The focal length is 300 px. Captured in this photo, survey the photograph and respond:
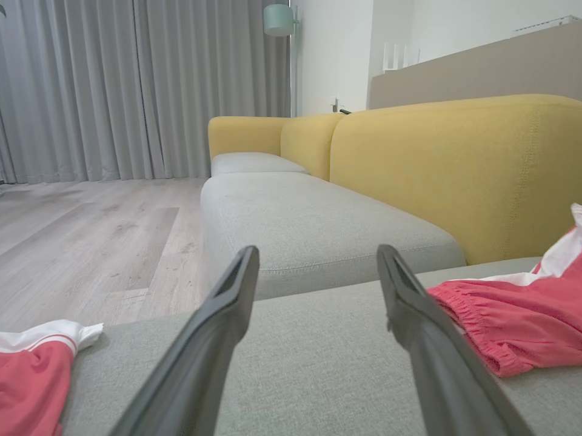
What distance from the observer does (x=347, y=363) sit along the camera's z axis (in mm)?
252

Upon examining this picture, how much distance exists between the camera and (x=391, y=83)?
61.95 inches

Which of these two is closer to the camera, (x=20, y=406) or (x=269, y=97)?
(x=20, y=406)

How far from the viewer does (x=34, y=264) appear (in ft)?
4.392

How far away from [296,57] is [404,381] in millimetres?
3518

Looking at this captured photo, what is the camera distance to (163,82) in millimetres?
3234

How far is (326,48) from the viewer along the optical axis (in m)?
2.403

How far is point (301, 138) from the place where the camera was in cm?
210.1

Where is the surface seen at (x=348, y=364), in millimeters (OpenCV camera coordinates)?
(51, 129, 250)

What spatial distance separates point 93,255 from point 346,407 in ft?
5.115

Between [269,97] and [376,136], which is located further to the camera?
[269,97]

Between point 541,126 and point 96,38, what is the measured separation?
3749mm

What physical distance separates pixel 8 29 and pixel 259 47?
2.320 m

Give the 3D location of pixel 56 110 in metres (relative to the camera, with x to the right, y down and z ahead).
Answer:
(-2.307, -1.062, 3.070)

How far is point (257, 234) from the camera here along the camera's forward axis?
2.190ft

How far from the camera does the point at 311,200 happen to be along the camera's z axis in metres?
0.911

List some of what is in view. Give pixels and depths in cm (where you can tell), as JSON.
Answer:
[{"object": "pale wooden floor", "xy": [49, 241], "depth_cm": 160.2}, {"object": "shorts", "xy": [564, 303]}, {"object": "yellow backrest", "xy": [473, 169], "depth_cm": 70.9}]

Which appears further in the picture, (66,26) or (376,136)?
(66,26)
